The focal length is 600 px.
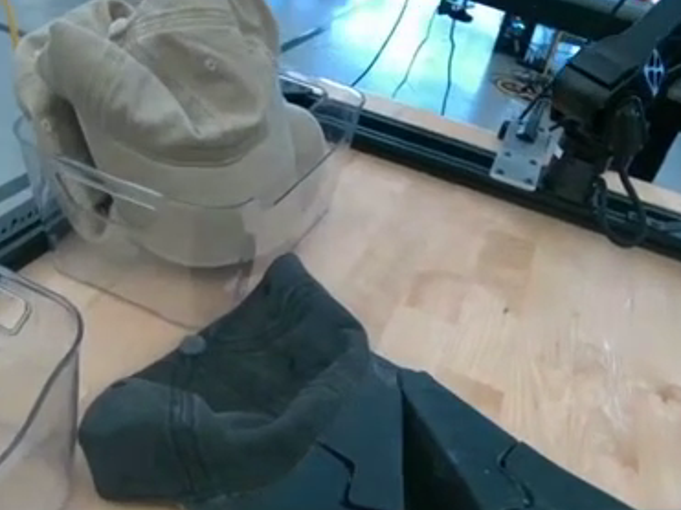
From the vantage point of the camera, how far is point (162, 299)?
1.353 ft

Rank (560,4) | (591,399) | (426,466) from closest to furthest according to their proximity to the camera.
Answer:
(426,466) → (591,399) → (560,4)

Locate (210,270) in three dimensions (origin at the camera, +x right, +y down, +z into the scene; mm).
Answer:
(-86, 11, 393)

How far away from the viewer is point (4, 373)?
344 millimetres

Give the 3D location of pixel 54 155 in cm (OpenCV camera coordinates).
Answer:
(-17.9, -6.2, 37.1)

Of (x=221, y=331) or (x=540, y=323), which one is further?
(x=540, y=323)

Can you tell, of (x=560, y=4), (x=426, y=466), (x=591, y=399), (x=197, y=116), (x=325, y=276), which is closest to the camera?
(x=426, y=466)

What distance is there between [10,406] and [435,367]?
0.268m

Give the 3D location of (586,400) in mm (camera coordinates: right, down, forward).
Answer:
(174, 103, 415)

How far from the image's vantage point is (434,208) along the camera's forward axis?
0.599 m

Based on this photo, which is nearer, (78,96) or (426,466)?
(426,466)

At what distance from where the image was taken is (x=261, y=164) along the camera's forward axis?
1.204ft

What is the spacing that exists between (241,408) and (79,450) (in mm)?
89

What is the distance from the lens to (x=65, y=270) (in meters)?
0.426

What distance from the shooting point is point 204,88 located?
1.194ft

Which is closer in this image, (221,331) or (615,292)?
(221,331)

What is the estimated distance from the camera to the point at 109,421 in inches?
11.26

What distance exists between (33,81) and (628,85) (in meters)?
0.502

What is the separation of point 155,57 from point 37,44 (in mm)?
82

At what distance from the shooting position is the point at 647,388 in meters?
0.437

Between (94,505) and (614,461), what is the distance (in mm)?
312

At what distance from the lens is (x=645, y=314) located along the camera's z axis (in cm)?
51.4

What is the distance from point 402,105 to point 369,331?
1.417 ft
